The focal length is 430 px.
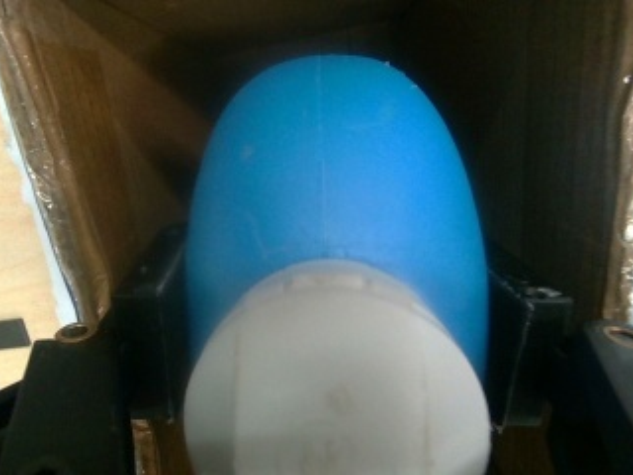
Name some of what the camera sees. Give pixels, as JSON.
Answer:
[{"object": "blue-and-white bottle", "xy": [337, 258]}]

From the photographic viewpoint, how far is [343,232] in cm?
6.6

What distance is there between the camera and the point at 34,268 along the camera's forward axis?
0.27 metres

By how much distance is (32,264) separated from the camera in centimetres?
26.6

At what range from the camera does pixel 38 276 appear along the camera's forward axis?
268 millimetres

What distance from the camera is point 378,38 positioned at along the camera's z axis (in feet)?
0.72

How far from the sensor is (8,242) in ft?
0.86

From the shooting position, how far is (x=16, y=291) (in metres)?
0.27

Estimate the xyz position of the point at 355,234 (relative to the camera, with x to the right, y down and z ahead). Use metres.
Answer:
(0.006, 0.000, 0.066)

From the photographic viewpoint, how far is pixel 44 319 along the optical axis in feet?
0.90
